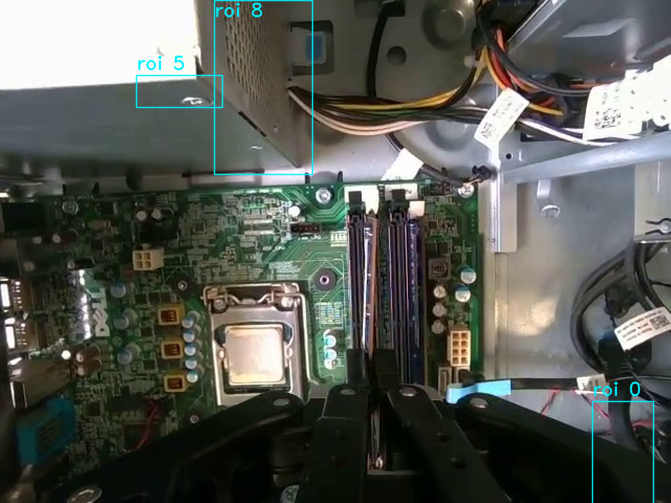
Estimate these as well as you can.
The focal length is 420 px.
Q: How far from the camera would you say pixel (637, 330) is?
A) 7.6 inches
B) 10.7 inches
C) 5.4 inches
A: A
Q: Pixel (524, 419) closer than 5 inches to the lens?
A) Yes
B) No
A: A
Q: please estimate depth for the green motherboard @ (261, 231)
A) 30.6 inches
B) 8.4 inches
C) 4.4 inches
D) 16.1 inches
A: B
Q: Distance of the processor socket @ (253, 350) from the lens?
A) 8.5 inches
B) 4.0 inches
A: A
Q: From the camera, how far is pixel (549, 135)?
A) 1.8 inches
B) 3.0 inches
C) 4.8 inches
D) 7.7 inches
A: D
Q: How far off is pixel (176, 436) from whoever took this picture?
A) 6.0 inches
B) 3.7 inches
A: B
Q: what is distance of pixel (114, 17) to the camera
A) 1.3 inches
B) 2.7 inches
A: B
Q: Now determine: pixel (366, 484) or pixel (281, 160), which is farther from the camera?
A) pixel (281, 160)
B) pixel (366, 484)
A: A
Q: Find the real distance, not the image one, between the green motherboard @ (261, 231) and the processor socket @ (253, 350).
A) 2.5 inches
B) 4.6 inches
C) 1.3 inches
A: A
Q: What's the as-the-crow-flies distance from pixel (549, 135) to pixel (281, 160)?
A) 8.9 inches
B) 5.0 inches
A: B
